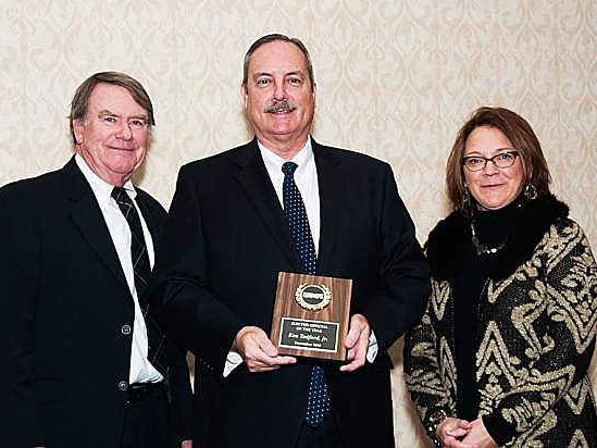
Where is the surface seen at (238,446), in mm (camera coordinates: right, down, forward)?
(-165, 613, 2680)

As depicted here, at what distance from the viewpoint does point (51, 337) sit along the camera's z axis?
2.76 m

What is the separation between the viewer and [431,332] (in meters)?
3.00

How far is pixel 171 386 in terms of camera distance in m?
2.99

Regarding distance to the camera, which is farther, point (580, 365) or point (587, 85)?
point (587, 85)

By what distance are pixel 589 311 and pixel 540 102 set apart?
6.05 ft

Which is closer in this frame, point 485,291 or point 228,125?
point 485,291

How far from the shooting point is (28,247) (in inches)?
108

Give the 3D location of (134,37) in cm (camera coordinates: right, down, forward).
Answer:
(-66, -75, 392)

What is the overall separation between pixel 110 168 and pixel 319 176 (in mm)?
642

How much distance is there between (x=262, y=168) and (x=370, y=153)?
1.41 m

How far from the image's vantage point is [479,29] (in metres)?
4.32

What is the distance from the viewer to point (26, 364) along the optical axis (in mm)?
2702

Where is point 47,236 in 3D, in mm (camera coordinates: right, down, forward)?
(-718, 36, 2773)

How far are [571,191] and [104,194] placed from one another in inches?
92.4

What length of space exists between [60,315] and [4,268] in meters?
0.21

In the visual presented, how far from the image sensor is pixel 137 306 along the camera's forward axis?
287cm

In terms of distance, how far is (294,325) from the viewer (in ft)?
8.31

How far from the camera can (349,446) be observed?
268 centimetres

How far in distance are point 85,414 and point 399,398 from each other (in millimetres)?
1808

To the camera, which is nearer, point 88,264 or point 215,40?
point 88,264
